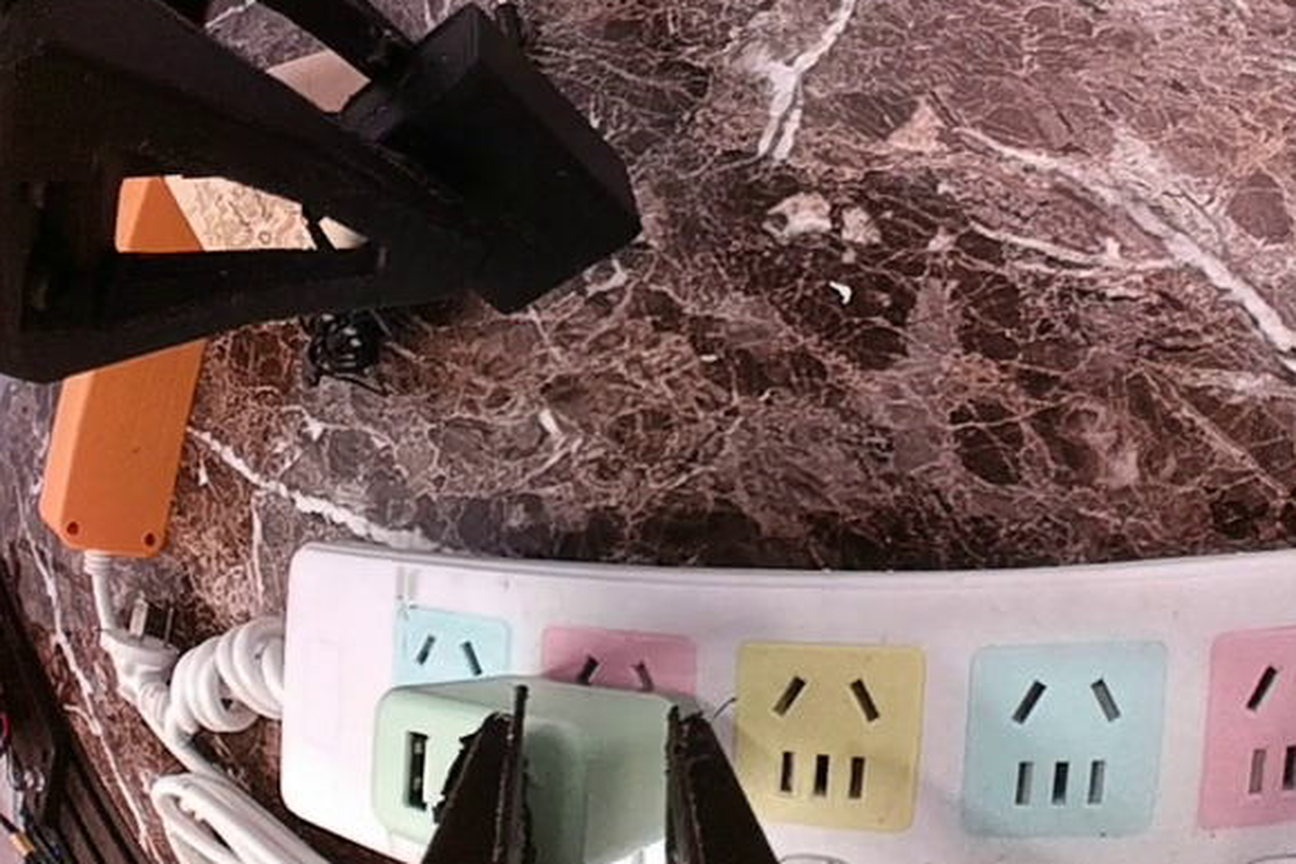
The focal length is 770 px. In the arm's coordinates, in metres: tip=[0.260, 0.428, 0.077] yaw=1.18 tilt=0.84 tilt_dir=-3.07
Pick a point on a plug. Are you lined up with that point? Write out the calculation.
Plug: pixel (594, 742)
Spot straight below the gripper: (624, 751)
Offset right in the image ≈ -0.001 m
Offset up in the image ≈ 0.003 m
Image right, in the arm's axes = (cos(yaw), sin(yaw)) = (cos(1.18), sin(1.18)) = (0.381, 0.925)
Image up, in the arm's axes = (-sin(yaw), cos(yaw)) = (-0.925, 0.381)
Move = offset right × image right + offset up × image up = -0.001 × (0.381, 0.925) + 0.003 × (-0.925, 0.381) = (-0.003, 0.000) m
Goal = tip + move = (0.260, 0.428) + (-0.003, 0.000) = (0.257, 0.428) m
Length of the move = √((-0.003)² + 0.000²) = 0.003 m
Lined up (within 0.02 m)? 0.003 < 0.02, so yes
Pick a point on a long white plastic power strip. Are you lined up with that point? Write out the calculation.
Long white plastic power strip: pixel (1182, 605)
Spot straight below the gripper: (624, 751)
Offset right in the image ≈ 0.081 m
Offset up in the image ≈ 0.013 m
Image right, in the arm's axes = (cos(yaw), sin(yaw)) = (cos(1.18), sin(1.18)) = (0.381, 0.925)
Image up, in the arm's axes = (-sin(yaw), cos(yaw)) = (-0.925, 0.381)
Move = offset right × image right + offset up × image up = 0.081 × (0.381, 0.925) + 0.013 × (-0.925, 0.381) = (0.019, 0.080) m
Goal = tip + move = (0.260, 0.428) + (0.019, 0.080) = (0.279, 0.508) m
Length of the move = √(0.019² + 0.080²) = 0.082 m
Lined up (within 0.02 m)? 0.082 ≥ 0.02, so no
